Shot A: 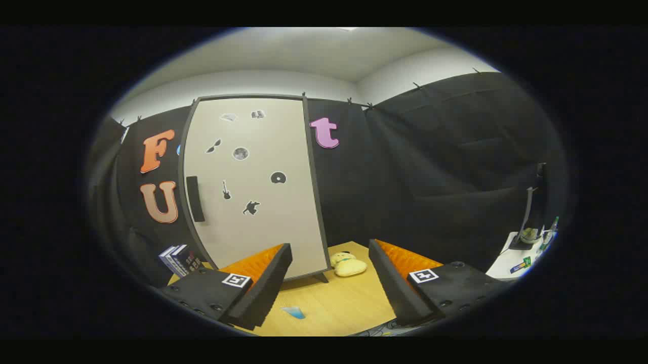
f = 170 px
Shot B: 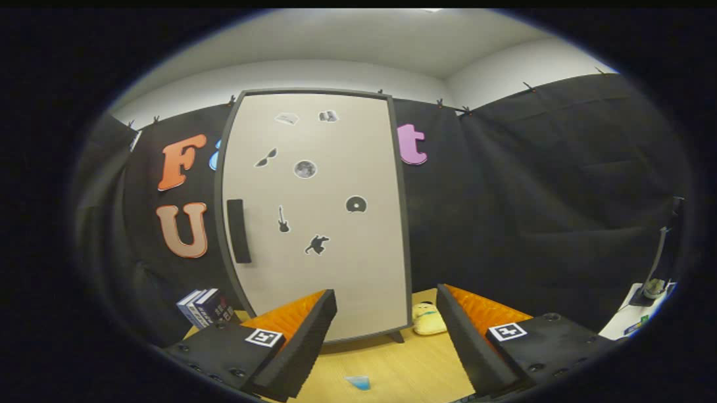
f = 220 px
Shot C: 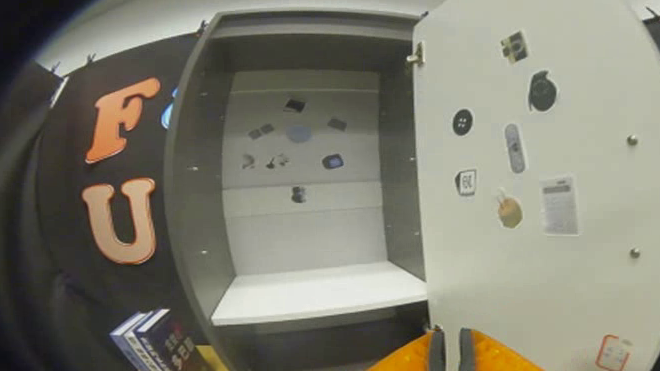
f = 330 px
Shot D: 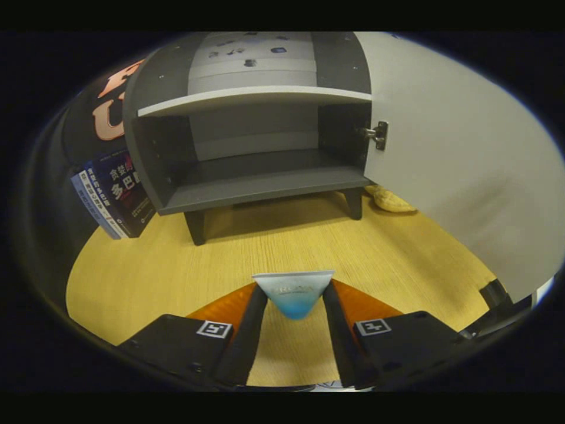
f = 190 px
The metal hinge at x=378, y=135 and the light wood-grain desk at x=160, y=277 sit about 47.7 cm from each other.
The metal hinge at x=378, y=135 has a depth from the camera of 28.0 cm.
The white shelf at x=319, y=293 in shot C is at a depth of 56.2 cm.
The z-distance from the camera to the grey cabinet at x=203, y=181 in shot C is 57.6 cm.
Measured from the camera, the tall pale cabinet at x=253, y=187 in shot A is 40.1 cm away.
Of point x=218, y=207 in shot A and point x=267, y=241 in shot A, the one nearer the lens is point x=218, y=207 in shot A.
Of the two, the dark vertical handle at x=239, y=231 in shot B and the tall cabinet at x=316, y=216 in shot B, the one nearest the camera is the dark vertical handle.
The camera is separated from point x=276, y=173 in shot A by 42.6 cm.
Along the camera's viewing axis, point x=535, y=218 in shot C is 22.7 cm out.
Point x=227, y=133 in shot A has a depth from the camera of 36.2 cm.
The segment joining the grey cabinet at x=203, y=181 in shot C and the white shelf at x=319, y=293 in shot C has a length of 31.3 cm.
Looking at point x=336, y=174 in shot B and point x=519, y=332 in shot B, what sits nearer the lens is point x=519, y=332 in shot B.
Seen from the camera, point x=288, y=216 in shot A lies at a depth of 44.1 cm.
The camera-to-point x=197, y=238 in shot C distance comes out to 50.2 cm.
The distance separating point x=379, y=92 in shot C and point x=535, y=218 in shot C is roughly 63.4 cm.
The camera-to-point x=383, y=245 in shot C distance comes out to 77.8 cm.
